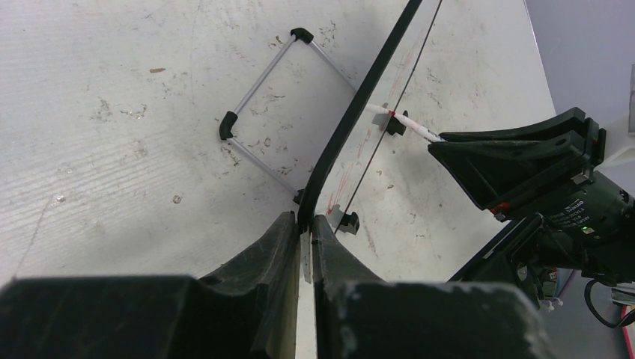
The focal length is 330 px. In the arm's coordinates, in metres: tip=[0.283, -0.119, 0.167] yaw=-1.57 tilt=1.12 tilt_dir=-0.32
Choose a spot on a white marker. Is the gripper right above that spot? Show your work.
White marker: at (421, 131)
Where the gripper would land: (213, 223)
Offset right in the picture: about 0.190 m
Offset up in the picture: about 0.096 m
Picture right, in the arm's axes = (cos(yaw), sin(yaw)) = (cos(-1.57), sin(-1.57)) = (0.001, -1.000)
Picture up, in the arm's axes = (-sin(yaw), cos(yaw)) = (1.000, 0.001)
Move = offset right * picture right + offset up * picture up = 0.190 * (0.001, -1.000) + 0.096 * (1.000, 0.001) = (0.096, -0.190) m
New position = tip + move = (0.283, -0.119) + (0.096, -0.190) = (0.379, -0.309) m
Distance to move = sqrt(0.096^2 + (-0.190)^2) = 0.213 m
Lined up (within 0.02 m)? 0.213 >= 0.02, so no
